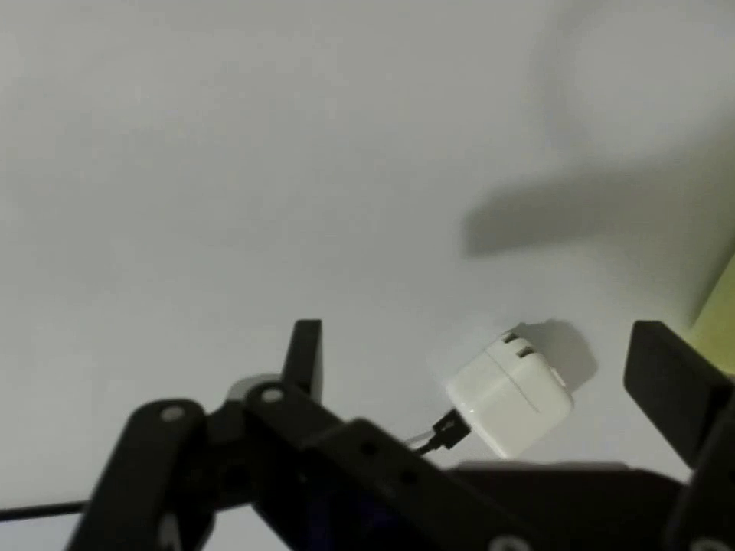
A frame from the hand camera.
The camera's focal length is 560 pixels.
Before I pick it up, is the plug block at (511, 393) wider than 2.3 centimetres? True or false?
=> true
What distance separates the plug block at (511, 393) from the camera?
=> It's 27.5 centimetres away.
